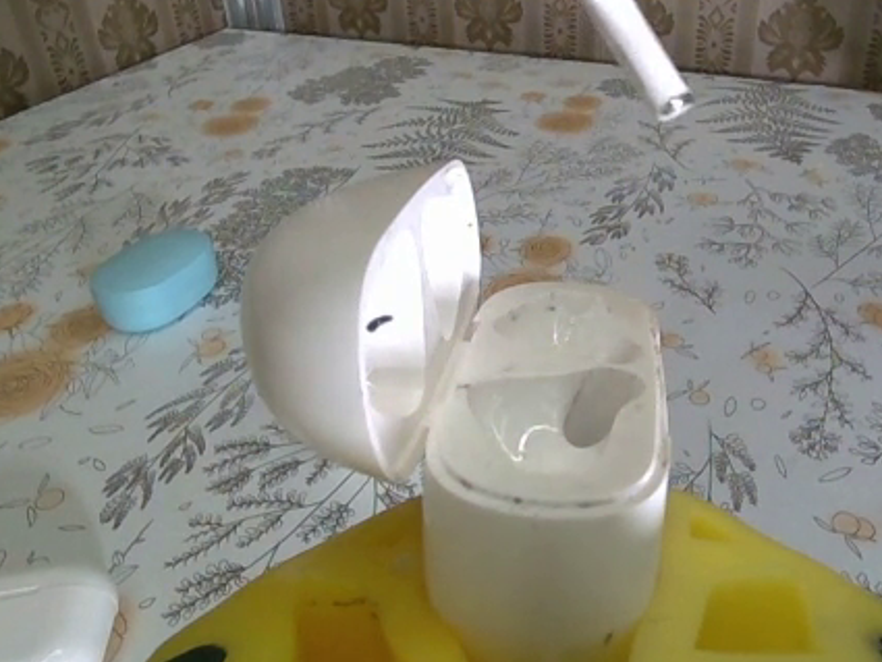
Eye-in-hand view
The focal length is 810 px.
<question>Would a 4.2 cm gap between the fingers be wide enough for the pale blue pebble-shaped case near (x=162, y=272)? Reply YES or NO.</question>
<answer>NO</answer>
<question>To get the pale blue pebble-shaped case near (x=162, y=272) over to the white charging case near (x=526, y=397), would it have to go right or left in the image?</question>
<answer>right</answer>
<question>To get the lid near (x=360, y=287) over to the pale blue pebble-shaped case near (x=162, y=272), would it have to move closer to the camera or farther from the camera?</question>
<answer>farther</answer>
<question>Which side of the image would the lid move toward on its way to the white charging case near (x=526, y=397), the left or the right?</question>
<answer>right</answer>
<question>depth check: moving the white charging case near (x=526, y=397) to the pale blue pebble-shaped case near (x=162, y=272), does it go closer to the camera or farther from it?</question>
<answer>farther</answer>
